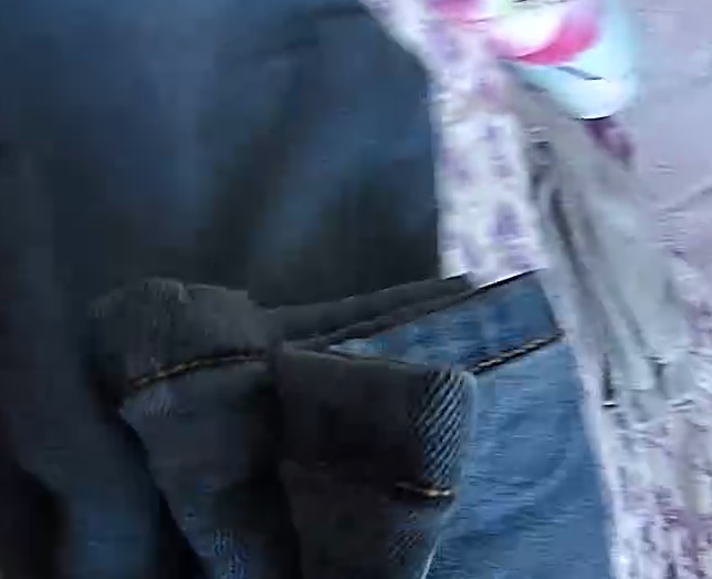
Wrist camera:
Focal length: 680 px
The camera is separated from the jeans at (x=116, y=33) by 13.8 cm.
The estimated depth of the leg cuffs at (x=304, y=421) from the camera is 9.4 cm.
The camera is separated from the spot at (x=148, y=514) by 9.4 cm.
